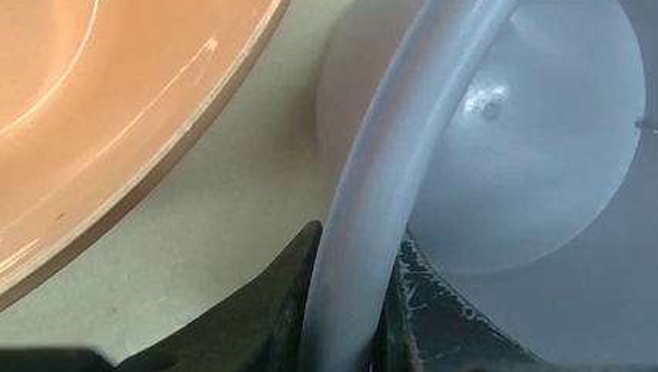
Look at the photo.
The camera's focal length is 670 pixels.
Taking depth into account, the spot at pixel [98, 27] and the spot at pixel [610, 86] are 0.230 m apart.
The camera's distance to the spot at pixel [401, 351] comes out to 0.082 m.
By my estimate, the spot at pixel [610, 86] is 0.227 m from the camera.
